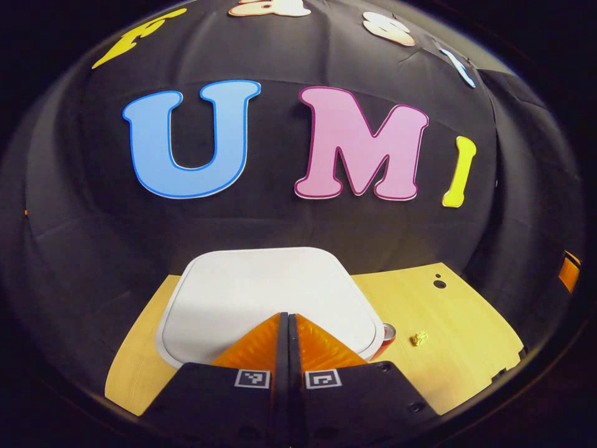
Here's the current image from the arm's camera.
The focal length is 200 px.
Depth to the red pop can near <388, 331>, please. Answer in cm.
31.9 centimetres

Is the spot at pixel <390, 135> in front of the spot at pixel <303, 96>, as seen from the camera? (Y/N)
N

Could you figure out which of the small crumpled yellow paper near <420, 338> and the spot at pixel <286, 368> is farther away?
the small crumpled yellow paper near <420, 338>

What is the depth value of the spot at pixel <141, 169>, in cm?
34.7 centimetres

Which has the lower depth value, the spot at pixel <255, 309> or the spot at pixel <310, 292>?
the spot at pixel <255, 309>

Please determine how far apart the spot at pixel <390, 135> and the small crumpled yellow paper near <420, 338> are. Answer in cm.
60.3 centimetres

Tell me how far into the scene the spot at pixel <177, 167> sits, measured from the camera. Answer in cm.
37.0 centimetres

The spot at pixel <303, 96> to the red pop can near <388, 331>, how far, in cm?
58.2 centimetres

